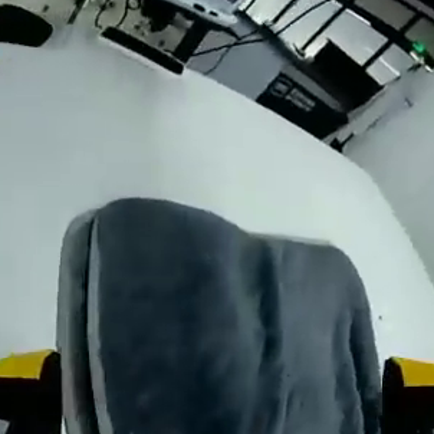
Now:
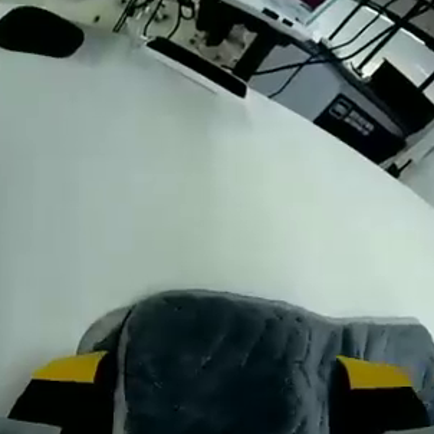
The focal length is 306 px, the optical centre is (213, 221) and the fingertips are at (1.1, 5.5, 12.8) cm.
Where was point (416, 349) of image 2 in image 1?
[334, 267]
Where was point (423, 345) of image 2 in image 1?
[342, 265]
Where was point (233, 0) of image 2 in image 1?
out of view
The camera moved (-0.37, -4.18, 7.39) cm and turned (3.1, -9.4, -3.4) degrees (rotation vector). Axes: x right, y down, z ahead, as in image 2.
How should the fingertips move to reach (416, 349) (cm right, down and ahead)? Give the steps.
Same point in image 1: (334, 267)
Lens distortion: too large to triangulate
Depth by eye: about 22.2 cm
Right of the camera: about 19.0 cm
Down from the camera: about 12.1 cm
From the fingertips = (right, down, depth) - fingertips = (19.0, 12.1, 22.2) - (1.1, 5.5, 12.8) = (17.9, 6.6, 9.4) cm
Is that point where the fingertips would close? no
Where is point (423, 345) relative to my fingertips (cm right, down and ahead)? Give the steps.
Same point in image 1: (342, 265)
Lens distortion: too large to triangulate
Depth by eye: about 22.9 cm
Right of the camera: about 20.5 cm
Down from the camera: about 12.1 cm
From the fingertips = (right, down, depth) - fingertips = (20.5, 12.1, 22.9) - (1.1, 5.5, 12.8) = (19.4, 6.6, 10.1) cm
Is that point where the fingertips would close? no
